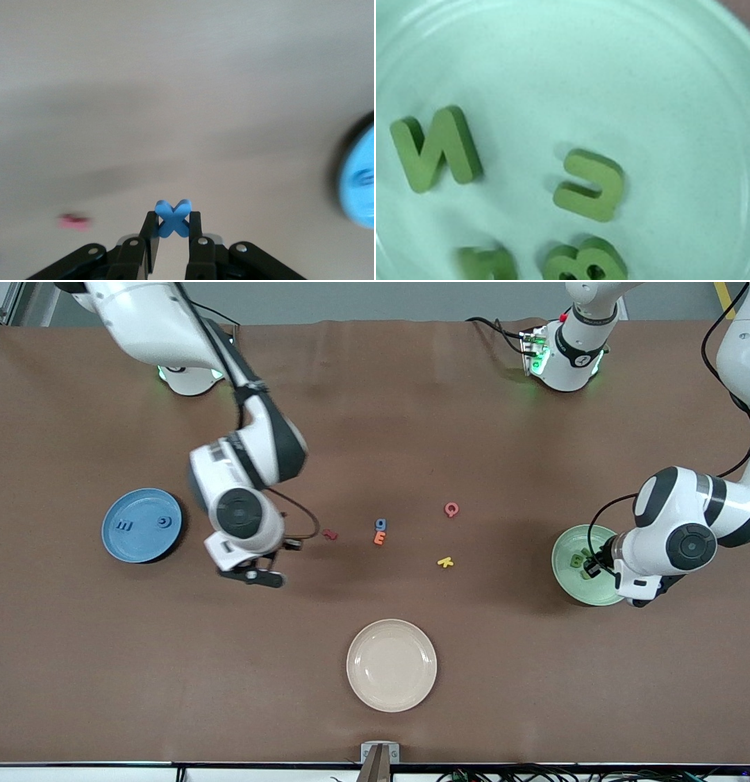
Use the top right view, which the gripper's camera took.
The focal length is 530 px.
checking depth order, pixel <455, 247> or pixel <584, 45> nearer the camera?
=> pixel <584, 45>
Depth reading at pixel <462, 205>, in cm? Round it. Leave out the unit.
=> 22
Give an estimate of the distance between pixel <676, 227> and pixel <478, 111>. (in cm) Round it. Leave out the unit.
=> 9
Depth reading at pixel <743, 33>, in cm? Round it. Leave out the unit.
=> 16
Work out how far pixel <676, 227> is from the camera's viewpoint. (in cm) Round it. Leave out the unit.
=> 21
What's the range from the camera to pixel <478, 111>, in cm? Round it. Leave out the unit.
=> 21
